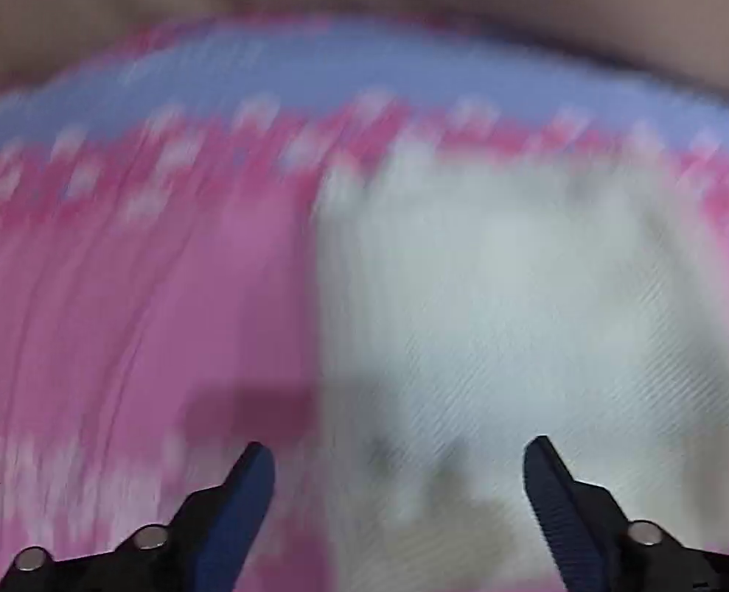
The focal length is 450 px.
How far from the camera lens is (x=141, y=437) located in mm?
213

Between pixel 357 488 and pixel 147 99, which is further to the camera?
pixel 147 99

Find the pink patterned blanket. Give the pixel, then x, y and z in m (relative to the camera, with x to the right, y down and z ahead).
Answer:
[52, 363], at (-0.195, 0.037, 0.231)

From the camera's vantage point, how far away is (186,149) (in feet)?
1.10

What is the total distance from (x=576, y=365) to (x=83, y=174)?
38.4 centimetres

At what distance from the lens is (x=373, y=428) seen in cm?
16.2

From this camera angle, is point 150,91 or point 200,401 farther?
point 150,91

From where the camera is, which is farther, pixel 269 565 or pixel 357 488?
pixel 269 565

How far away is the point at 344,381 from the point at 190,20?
55.9 centimetres

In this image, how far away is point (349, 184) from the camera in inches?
12.01

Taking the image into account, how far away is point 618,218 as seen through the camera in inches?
9.02

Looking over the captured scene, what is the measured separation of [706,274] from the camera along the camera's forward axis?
0.20 meters

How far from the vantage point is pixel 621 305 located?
0.638 ft

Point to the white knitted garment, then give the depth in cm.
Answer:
(517, 363), 17.6 cm

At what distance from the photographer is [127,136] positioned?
34.7 cm

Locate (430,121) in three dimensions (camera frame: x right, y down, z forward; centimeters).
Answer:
(5.3, -14.8, 36.1)

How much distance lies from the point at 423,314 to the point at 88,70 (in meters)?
0.52

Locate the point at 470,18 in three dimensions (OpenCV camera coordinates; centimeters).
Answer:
(12.3, -34.6, 47.5)

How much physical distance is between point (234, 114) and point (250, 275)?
0.18 m
